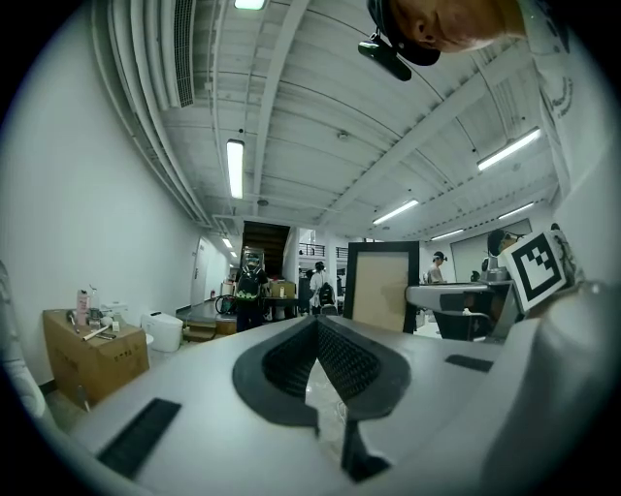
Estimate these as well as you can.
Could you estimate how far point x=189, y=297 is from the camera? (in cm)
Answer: about 290.8 centimetres
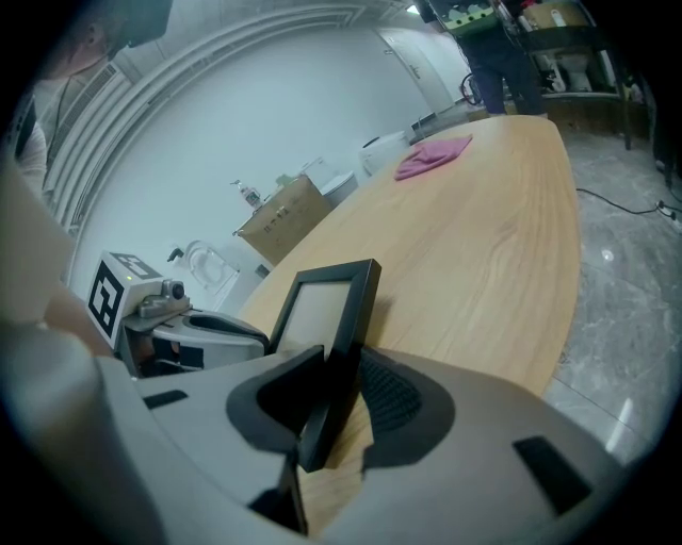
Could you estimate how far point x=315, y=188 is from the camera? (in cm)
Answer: about 93.5 centimetres
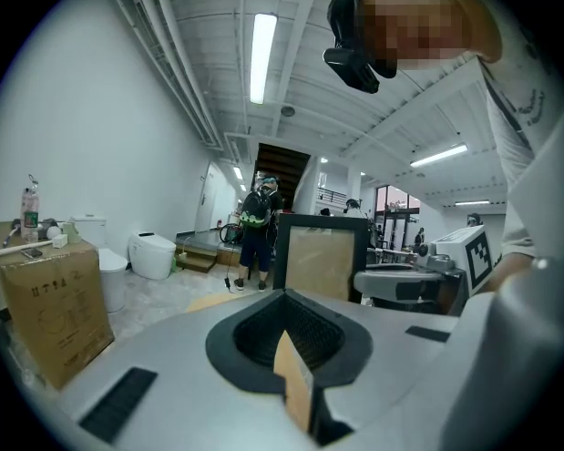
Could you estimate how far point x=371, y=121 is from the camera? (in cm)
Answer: about 165.7 centimetres
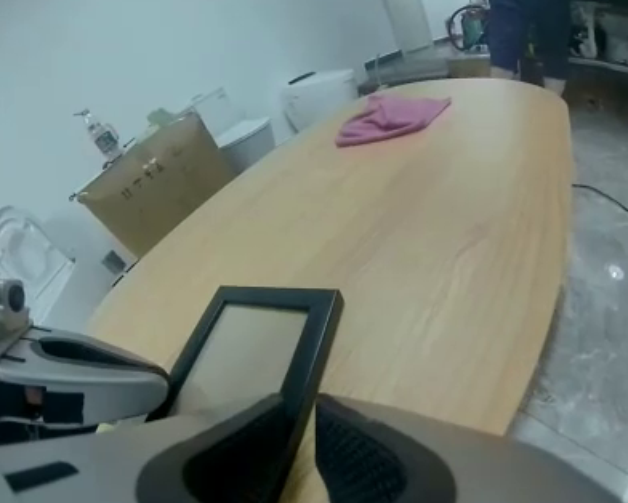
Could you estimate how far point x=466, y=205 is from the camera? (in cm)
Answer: about 18.0 centimetres
